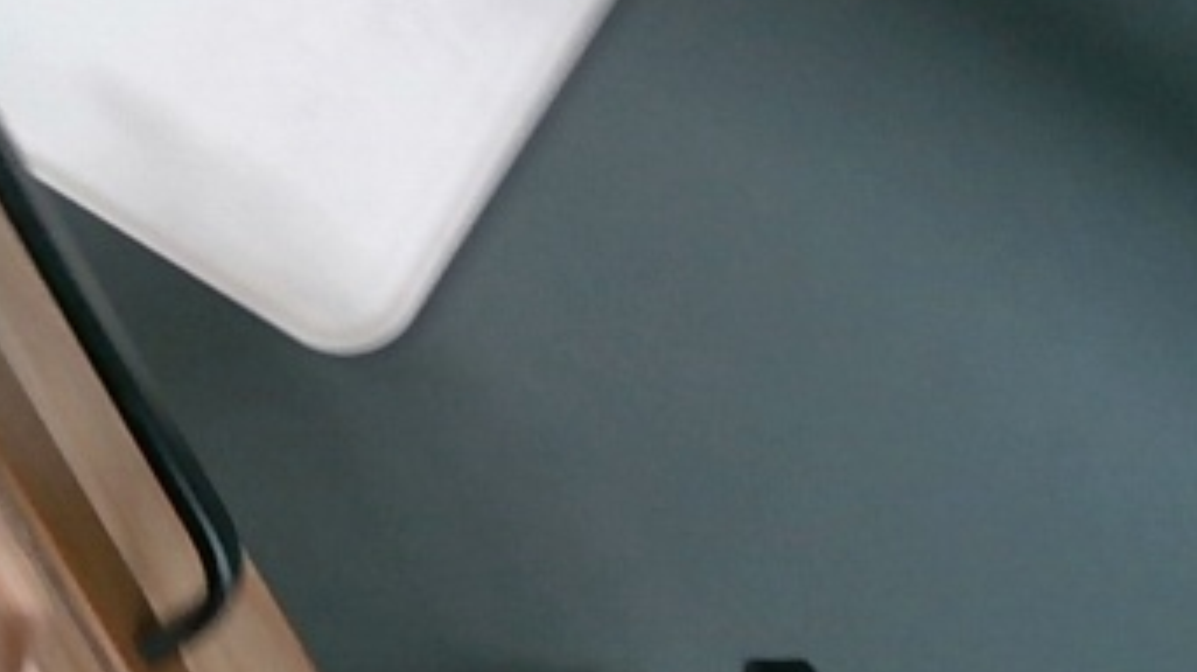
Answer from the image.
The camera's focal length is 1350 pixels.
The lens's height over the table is 55.4 centimetres.
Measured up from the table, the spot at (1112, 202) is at 0.0 centimetres.
